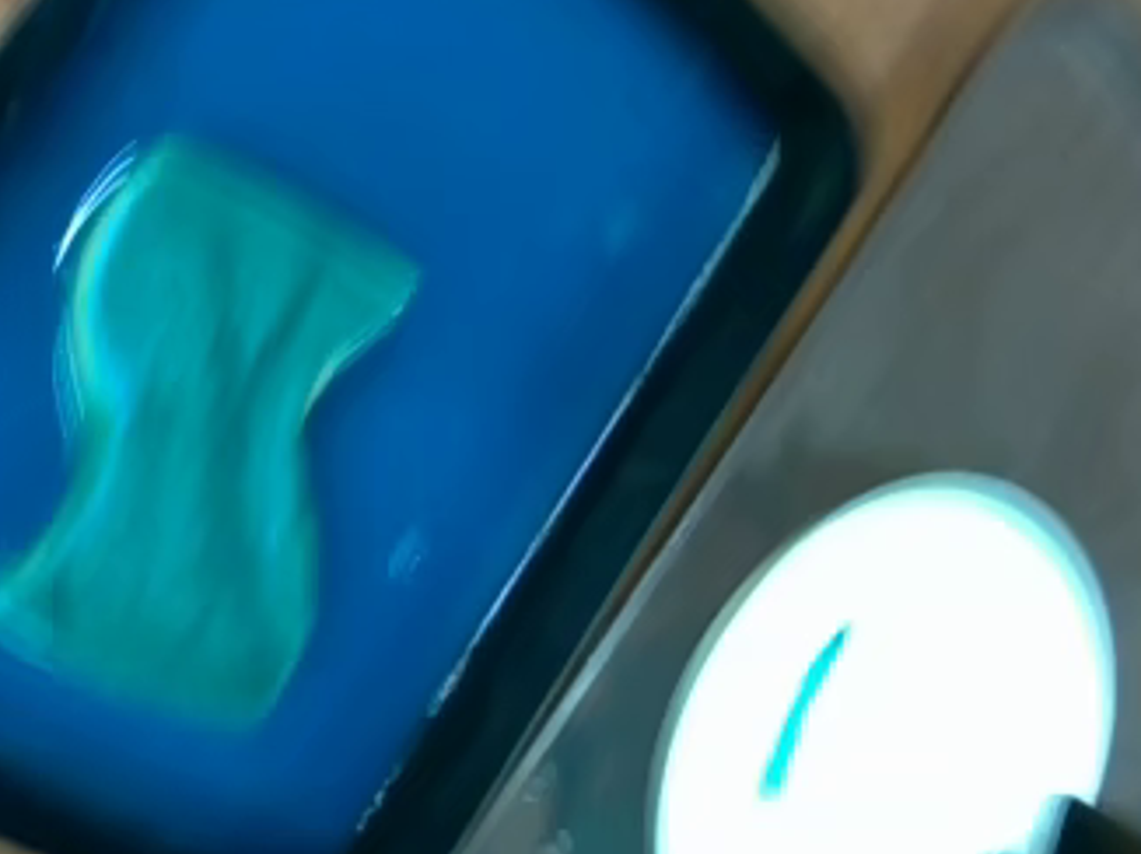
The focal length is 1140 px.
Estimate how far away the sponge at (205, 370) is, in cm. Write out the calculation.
Real span: about 12.0 cm
Endpoints: (106, 694), (265, 179)
Span in pixels = sqrt((265 - 106)^2 + (694 - 179)^2) = 539 px
Distance = focal length * real span / span in pixels = 1140 * 12.0 / 539 = 25.4 cm
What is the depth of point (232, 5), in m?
0.269
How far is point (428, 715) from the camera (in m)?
0.310
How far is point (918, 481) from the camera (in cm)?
38.0
